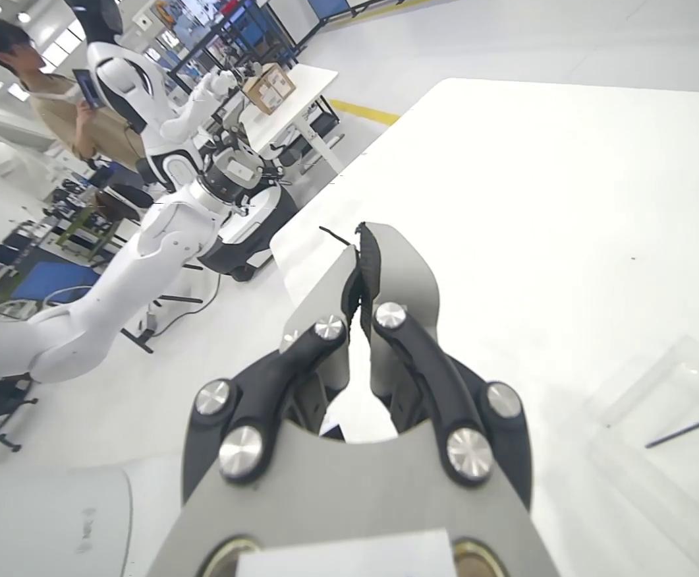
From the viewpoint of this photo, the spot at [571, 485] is 9.6 inches away.
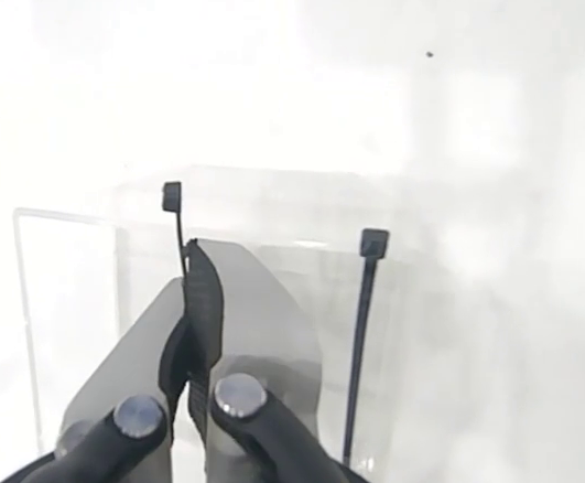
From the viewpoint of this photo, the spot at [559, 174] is 5.0 inches away.
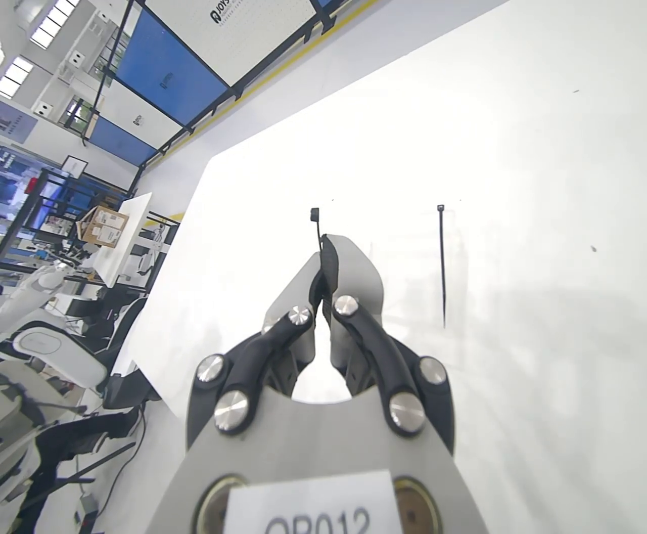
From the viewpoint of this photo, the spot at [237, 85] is 99.7 inches away.
